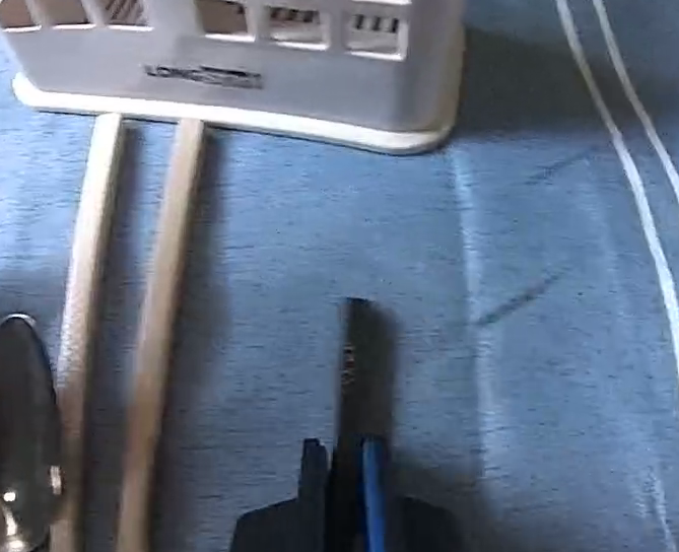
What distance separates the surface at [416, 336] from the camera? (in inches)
5.7
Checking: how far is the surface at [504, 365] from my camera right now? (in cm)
14.0
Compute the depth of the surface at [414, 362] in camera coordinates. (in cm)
14.1
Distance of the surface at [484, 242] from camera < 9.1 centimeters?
No.
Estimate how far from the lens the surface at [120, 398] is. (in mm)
136
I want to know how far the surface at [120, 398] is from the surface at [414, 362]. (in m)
0.068
